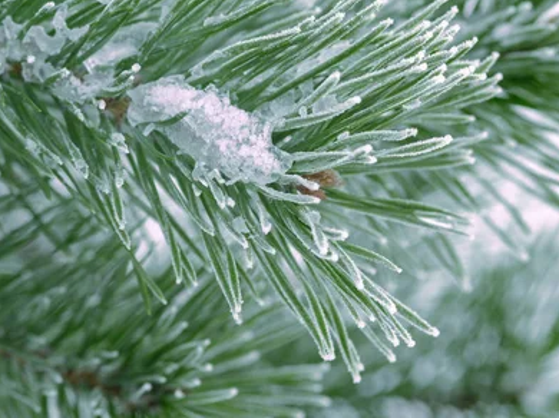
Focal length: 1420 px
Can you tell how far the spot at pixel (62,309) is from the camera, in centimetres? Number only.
44.2
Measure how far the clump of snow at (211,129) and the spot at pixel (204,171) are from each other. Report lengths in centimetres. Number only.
1.0
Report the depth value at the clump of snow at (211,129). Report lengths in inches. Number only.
13.5
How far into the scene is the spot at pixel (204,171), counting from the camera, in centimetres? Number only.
34.2
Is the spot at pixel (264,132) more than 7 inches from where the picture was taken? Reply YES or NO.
YES
